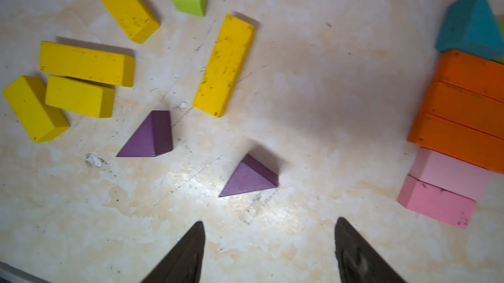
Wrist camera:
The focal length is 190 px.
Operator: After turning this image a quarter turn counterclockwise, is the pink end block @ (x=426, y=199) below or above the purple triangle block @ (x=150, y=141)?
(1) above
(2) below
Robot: (1) above
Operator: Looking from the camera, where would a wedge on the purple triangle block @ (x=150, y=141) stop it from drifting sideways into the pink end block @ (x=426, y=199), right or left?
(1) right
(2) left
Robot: (1) right
